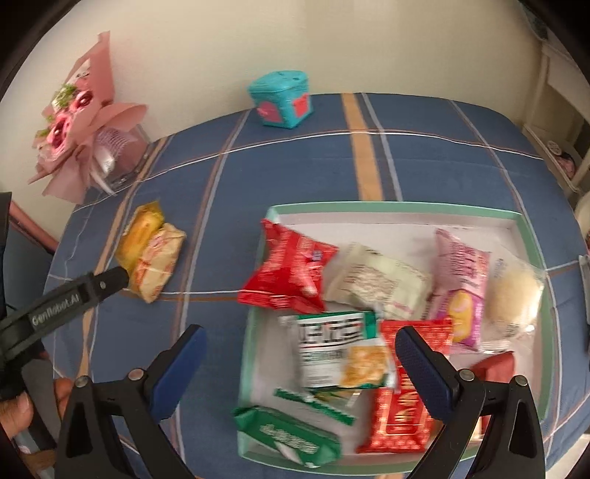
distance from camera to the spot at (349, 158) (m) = 0.265
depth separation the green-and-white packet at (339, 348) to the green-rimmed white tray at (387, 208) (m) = 0.067
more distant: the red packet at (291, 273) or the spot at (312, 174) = spot at (312, 174)
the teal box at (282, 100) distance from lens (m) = 0.274
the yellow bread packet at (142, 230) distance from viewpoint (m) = 0.240
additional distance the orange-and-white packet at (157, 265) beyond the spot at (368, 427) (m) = 0.082
